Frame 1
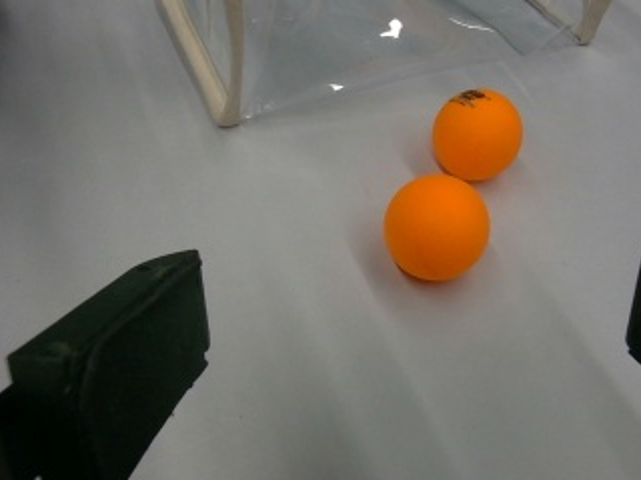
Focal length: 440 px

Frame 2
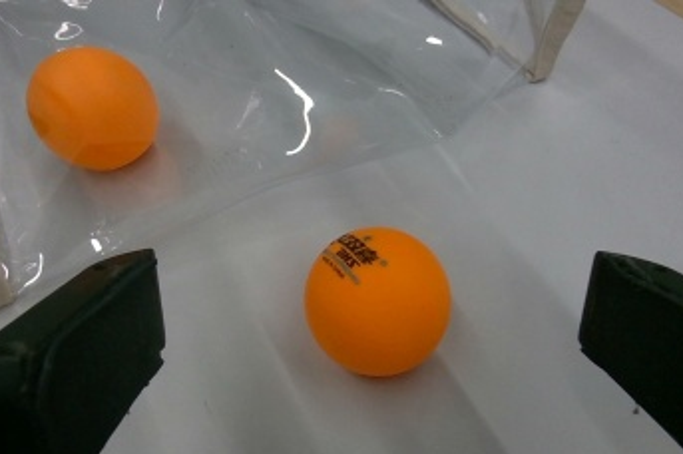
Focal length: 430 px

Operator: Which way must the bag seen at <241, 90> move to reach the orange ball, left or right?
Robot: right
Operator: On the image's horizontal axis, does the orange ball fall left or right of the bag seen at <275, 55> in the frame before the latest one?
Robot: right
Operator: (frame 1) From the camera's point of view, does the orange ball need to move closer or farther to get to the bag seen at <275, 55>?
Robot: farther
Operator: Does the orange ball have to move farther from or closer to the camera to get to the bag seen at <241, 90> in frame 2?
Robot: farther
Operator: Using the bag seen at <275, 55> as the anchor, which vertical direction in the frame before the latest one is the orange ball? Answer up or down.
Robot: down
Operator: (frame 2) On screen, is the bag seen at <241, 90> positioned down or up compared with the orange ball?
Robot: up
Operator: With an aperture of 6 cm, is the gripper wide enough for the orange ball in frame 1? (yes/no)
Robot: yes
